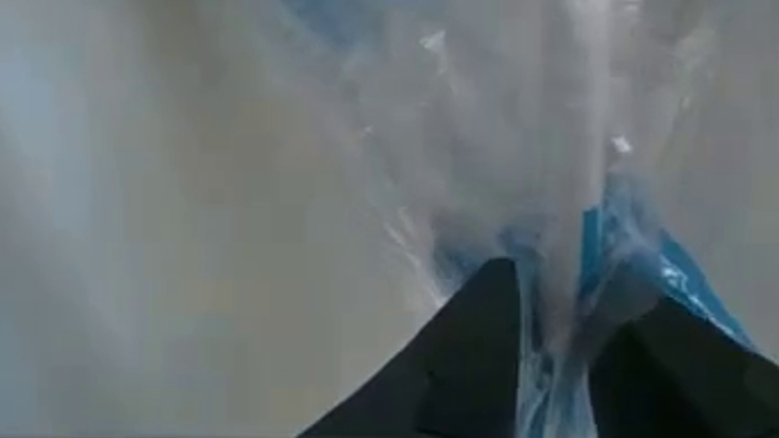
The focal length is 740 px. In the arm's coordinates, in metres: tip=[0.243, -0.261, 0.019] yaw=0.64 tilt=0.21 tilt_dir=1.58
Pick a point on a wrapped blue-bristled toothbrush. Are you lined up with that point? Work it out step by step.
Wrapped blue-bristled toothbrush: pixel (562, 225)
Where the gripper would land: (561, 278)
Gap right in the picture: about 0.002 m
Gap up in the picture: about 0.006 m
Picture right, in the arm's axes = (cos(yaw), sin(yaw)) = (cos(0.64), sin(0.64)) = (0.802, 0.597)
Picture up, in the arm's axes = (-sin(yaw), cos(yaw)) = (-0.597, 0.802)
Move = gap right * picture right + gap up * picture up = 0.002 * (0.802, 0.597) + 0.006 * (-0.597, 0.802) = (-0.002, 0.006) m
Goal = tip + move = (0.243, -0.261) + (-0.002, 0.006) = (0.241, -0.255) m
Distance to move = sqrt((-0.002)^2 + 0.006^2) = 0.006 m
Lined up (within 0.02 m)? 0.006 < 0.02, so yes
